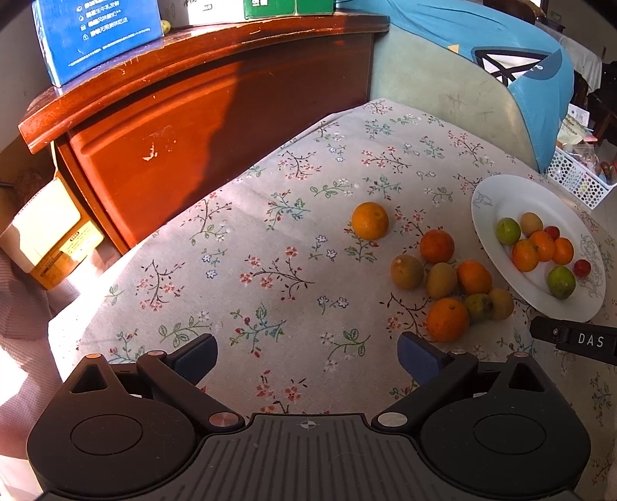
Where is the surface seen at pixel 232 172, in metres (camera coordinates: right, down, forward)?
(-0.091, -0.112, 0.321)

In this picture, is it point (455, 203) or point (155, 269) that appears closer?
point (155, 269)

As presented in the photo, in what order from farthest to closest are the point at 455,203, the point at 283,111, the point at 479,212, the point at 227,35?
the point at 283,111, the point at 455,203, the point at 479,212, the point at 227,35

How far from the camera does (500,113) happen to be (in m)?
0.31

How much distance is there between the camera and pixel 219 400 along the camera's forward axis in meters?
0.18

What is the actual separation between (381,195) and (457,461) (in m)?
0.28

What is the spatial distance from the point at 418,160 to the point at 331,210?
148 mm

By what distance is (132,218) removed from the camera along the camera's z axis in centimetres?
25.1

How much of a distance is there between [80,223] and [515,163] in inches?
25.13

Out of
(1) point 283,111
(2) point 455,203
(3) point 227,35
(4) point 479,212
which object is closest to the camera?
(3) point 227,35

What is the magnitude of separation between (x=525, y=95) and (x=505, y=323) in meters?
0.32

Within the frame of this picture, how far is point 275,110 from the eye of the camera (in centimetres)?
31.3

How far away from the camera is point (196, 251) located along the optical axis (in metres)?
0.25

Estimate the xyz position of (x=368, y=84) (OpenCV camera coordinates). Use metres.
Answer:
(0.102, -0.316, 0.423)

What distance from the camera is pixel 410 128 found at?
1.231ft

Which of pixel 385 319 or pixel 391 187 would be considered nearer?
pixel 385 319

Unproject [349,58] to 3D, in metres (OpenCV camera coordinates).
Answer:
(0.059, -0.308, 0.341)

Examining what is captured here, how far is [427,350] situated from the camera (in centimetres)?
10.9

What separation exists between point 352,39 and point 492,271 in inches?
14.11

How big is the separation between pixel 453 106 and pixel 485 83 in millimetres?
73

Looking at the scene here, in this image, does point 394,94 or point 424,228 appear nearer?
point 424,228

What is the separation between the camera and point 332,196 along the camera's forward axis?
29.6 cm

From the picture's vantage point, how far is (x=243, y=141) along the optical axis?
1.006ft
